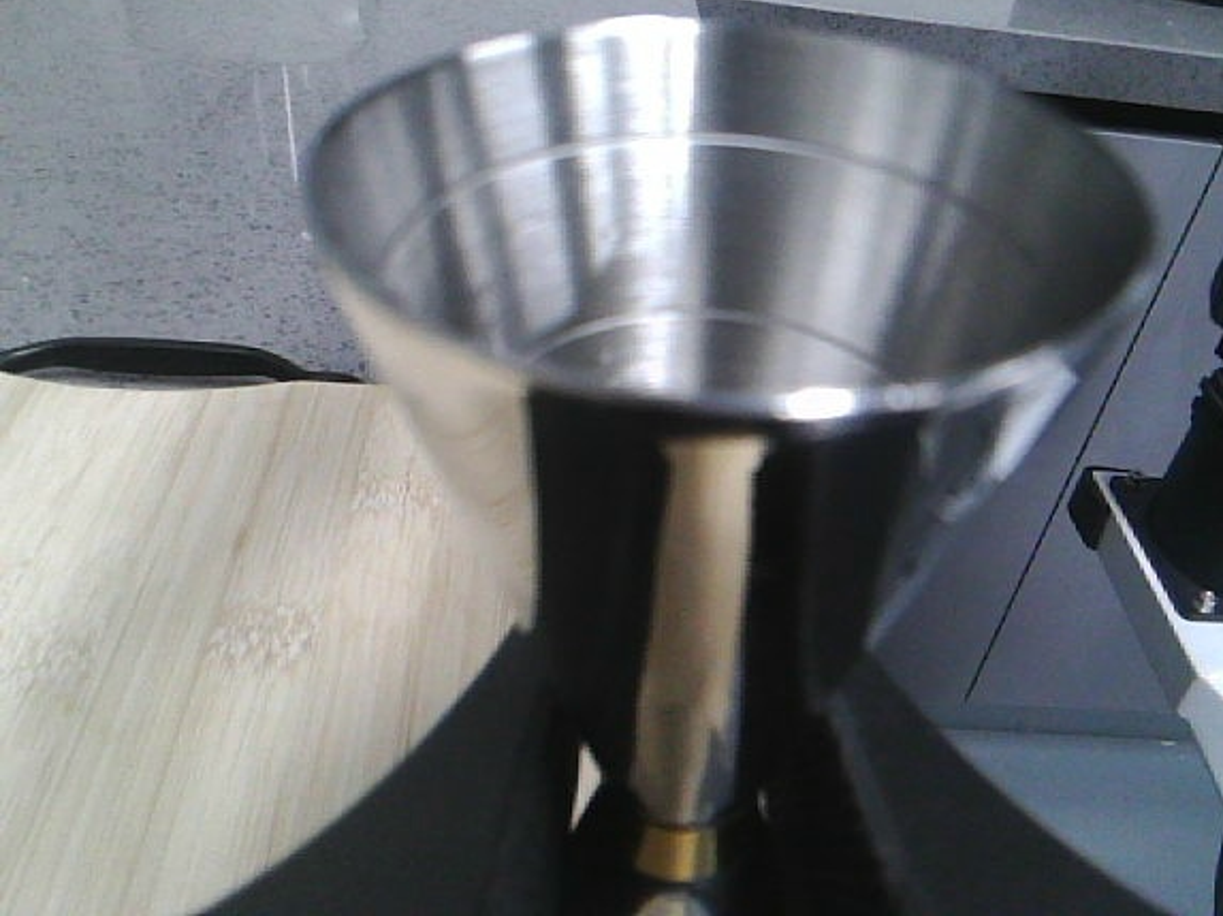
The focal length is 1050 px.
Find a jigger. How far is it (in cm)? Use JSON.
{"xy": [718, 306], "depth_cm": 11.4}
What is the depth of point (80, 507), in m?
0.234
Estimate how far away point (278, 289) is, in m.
0.345
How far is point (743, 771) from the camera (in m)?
0.078
